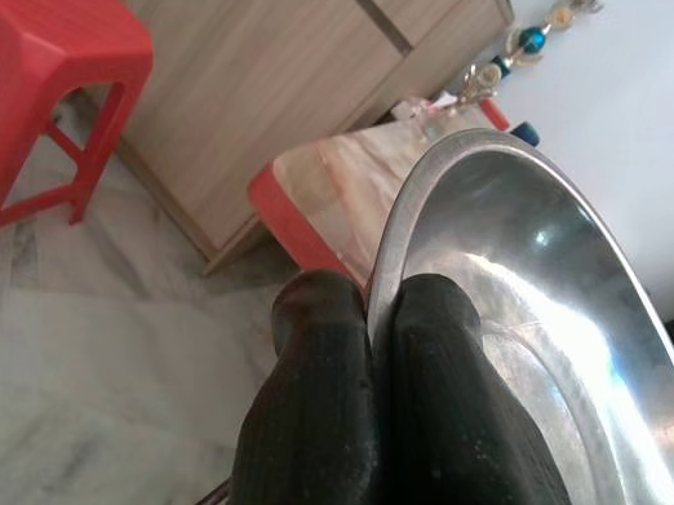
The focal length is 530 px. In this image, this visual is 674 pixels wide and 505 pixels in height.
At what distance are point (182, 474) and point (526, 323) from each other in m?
0.87

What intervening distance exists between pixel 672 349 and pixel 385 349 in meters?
0.18

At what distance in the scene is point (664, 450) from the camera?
0.667ft

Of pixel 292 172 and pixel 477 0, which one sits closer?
pixel 292 172

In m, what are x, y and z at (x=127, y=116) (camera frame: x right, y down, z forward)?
(-0.368, -0.237, 0.918)

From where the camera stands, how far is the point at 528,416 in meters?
0.07

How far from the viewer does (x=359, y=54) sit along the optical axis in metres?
0.96

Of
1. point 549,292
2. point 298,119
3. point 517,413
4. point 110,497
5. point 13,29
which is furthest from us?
point 298,119

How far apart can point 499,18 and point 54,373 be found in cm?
114.1

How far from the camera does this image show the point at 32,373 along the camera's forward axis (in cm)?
83.3

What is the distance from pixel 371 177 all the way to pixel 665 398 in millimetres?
196

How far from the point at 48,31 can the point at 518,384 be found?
0.73 metres

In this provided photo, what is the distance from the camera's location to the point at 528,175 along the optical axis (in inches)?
6.69

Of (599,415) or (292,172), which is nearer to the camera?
(599,415)

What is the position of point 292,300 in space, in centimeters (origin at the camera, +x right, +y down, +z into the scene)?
(-0.7, 0.8, 8.7)

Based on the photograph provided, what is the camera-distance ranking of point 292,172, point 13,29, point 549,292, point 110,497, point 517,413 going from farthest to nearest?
point 110,497, point 13,29, point 292,172, point 549,292, point 517,413

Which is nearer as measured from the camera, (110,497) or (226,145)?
(110,497)

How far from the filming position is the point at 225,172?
3.710 feet

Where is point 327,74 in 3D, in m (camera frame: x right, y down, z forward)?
(-0.019, -0.334, 0.993)

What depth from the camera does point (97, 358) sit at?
92.1 cm

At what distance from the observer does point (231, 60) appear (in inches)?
41.27

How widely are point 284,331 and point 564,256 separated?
0.505 ft

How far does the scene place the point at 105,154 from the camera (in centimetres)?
96.1
